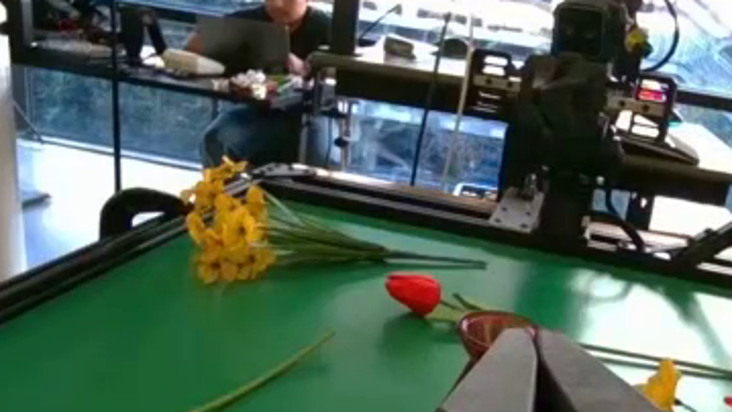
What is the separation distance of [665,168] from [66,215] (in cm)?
264.5

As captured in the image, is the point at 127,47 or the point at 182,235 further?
the point at 127,47

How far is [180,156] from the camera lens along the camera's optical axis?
3.613 m

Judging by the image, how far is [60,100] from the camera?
3.716 metres

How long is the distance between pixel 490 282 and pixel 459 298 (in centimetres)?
6.7

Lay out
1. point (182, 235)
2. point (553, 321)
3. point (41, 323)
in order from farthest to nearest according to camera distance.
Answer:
point (182, 235) → point (553, 321) → point (41, 323)

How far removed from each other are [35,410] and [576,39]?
0.495 metres

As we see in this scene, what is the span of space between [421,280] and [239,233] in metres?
0.160

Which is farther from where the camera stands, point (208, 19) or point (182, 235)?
point (208, 19)

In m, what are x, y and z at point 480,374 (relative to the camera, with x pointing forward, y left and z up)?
(0.083, -0.015, -0.022)

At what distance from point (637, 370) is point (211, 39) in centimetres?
225.2

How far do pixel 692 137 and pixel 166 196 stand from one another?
105.8cm

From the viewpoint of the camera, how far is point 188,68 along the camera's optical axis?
2310mm

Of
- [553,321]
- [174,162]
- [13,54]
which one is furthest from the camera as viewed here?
[174,162]

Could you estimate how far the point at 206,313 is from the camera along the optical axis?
52.1cm

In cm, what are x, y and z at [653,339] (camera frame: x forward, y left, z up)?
(54.9, -25.4, -11.8)

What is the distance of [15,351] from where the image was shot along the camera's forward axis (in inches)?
17.55

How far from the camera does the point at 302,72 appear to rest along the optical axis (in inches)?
98.90

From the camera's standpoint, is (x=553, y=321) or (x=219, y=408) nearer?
(x=219, y=408)

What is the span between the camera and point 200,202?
61.5cm

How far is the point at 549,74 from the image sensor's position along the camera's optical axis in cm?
57.2

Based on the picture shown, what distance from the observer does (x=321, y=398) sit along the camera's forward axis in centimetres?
42.5

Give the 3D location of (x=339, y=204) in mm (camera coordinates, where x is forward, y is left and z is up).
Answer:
(814, 28, 0)
